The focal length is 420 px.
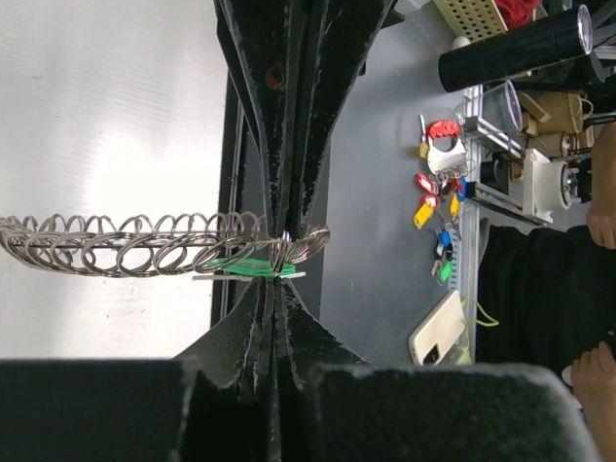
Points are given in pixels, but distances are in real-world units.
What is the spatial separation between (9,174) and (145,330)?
160 millimetres

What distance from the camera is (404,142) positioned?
65.7 cm

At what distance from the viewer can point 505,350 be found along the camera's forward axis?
96.7cm

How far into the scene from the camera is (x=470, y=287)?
2.648ft

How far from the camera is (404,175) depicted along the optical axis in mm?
655

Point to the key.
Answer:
(245,266)

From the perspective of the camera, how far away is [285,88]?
0.352 ft

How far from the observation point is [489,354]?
3.194ft

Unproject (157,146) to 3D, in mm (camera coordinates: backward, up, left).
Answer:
(-365, 75, 133)

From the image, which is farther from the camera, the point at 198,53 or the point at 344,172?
the point at 344,172

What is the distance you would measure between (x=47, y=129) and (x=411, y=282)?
20.78 inches

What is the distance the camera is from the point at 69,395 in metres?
0.031

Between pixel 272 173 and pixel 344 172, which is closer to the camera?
pixel 272 173

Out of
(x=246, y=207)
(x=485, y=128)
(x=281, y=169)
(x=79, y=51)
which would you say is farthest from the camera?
(x=485, y=128)

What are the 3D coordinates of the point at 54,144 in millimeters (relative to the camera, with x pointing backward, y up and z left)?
(-305, 65, 191)

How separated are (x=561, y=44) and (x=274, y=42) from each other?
0.694m

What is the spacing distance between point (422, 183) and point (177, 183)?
43.4 cm

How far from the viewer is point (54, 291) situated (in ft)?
0.991
